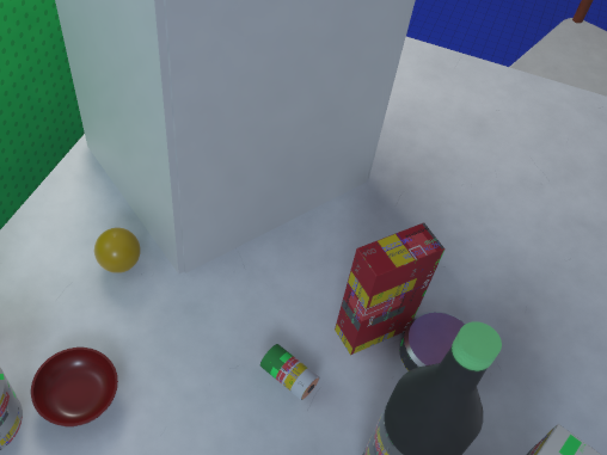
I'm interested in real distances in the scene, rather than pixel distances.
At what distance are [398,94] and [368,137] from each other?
0.236 m

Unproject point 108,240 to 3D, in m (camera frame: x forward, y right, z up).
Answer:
(0.804, -0.235, -0.016)

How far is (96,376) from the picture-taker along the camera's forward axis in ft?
2.453

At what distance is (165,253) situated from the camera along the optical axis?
86.1 centimetres

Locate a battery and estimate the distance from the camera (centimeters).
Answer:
[289,372], 74.8 centimeters

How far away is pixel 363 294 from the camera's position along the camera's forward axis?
71.3 centimetres

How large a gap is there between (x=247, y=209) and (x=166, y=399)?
0.248m

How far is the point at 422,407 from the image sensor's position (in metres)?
0.541

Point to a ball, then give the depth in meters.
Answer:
(117, 250), 0.802 meters

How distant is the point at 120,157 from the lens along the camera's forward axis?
84.3cm

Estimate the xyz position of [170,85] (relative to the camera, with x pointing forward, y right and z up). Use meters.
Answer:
(0.618, -0.122, 0.130)

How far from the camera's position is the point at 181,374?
30.15 inches

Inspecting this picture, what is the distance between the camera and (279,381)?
2.490 ft

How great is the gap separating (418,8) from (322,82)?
216.0 cm

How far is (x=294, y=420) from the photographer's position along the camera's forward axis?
0.746 metres

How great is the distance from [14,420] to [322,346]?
0.351m
